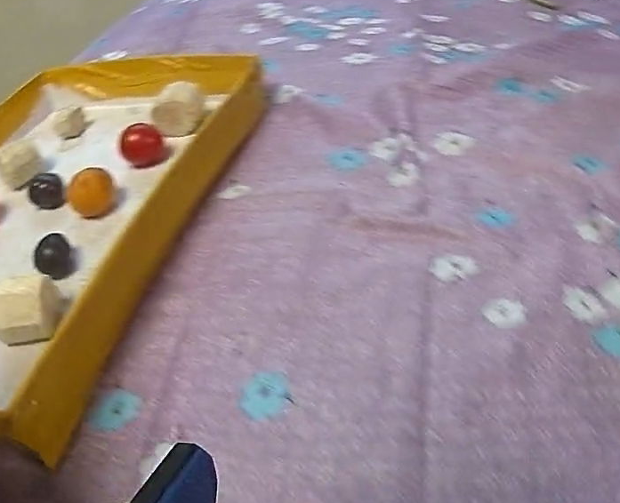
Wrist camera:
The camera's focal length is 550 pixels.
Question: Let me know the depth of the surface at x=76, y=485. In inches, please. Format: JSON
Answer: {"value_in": 8}

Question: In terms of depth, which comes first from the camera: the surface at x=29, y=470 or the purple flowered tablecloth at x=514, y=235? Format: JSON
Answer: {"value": "surface at x=29, y=470"}

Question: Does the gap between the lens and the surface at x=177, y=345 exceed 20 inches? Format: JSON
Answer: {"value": false}

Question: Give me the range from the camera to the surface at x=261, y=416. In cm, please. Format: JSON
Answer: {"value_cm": 21}

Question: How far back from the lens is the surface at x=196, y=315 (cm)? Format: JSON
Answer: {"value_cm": 26}

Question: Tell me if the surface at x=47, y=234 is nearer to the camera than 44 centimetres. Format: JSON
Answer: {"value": true}

